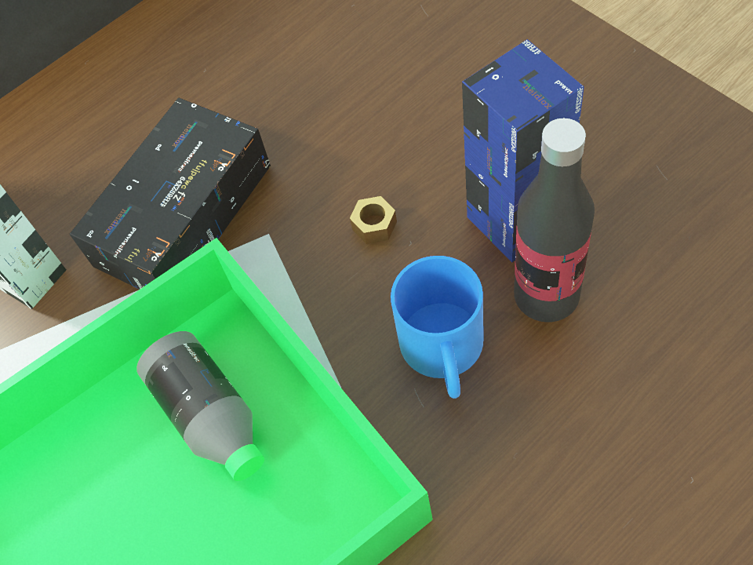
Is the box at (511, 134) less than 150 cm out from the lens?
yes

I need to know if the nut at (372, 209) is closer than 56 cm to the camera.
no

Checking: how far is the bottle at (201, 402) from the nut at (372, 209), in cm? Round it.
26 cm

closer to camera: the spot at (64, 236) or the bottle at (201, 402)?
the bottle at (201, 402)

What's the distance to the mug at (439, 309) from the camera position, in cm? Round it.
86 cm

